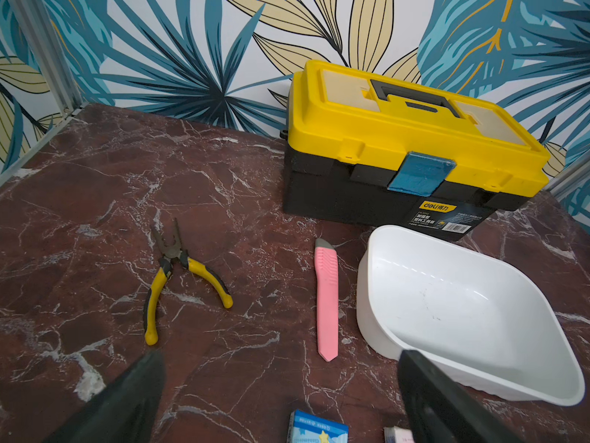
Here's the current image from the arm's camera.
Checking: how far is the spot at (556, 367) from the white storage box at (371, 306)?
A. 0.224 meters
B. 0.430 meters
A. 0.224 meters

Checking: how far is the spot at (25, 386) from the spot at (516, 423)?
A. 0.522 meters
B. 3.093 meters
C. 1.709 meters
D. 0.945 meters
A. 0.522 meters

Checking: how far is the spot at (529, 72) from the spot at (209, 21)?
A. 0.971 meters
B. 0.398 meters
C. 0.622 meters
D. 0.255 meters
C. 0.622 meters

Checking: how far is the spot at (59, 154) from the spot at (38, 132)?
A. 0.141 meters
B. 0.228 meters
A. 0.141 meters

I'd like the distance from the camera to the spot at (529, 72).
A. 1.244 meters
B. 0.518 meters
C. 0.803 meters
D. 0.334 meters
B. 0.518 meters

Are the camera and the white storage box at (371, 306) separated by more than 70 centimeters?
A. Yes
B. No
B. No

